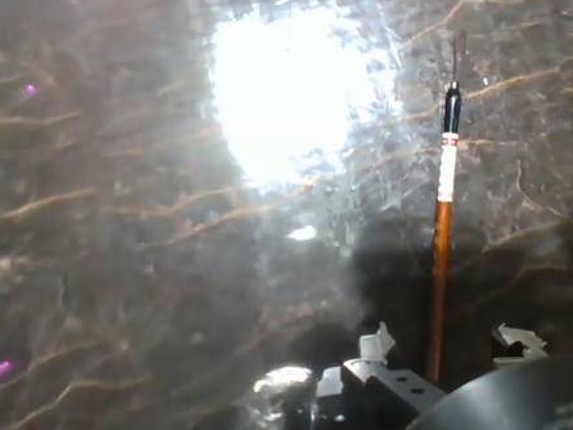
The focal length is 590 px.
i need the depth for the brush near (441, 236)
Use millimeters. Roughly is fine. 318 millimetres
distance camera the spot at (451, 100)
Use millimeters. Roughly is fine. 313 millimetres
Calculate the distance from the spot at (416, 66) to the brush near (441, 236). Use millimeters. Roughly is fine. 94 millimetres
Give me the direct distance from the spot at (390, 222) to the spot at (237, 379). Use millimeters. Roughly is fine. 121 millimetres
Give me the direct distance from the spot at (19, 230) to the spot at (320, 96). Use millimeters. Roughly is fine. 179 millimetres
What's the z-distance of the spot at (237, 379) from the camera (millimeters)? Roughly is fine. 333 millimetres
